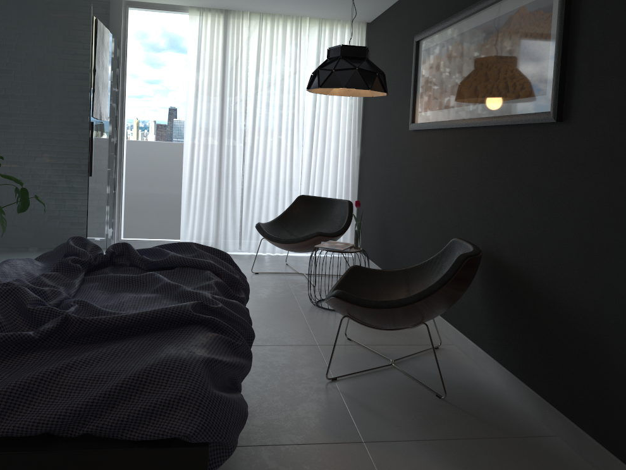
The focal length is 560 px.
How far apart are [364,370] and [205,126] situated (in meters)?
3.47

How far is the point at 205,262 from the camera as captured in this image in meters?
2.55

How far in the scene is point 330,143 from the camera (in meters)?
5.84

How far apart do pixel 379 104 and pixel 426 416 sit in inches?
132

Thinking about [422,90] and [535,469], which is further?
[422,90]

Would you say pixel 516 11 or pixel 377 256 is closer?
pixel 516 11

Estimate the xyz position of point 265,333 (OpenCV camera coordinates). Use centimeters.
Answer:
(-30, 60, 353)

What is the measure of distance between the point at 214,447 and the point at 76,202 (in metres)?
3.35

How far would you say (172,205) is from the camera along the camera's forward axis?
5821 millimetres

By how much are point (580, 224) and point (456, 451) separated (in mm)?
1041

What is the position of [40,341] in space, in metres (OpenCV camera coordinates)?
(-0.86, 0.33, 1.80)

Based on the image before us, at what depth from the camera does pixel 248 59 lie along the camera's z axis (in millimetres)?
5574

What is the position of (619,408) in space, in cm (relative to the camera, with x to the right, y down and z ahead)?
(112, 63, 211)

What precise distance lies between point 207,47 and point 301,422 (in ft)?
13.8

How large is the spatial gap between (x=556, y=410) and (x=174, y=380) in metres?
1.70

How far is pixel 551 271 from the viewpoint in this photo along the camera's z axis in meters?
2.51

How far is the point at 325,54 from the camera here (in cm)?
573

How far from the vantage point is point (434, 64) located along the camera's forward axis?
3.87 meters

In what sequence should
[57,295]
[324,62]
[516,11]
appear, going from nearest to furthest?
[57,295], [516,11], [324,62]

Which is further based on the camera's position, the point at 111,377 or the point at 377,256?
the point at 377,256

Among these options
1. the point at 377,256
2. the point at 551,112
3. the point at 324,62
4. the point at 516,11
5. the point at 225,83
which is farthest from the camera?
the point at 225,83

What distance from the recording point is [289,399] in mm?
2663

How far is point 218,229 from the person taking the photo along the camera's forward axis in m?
5.79
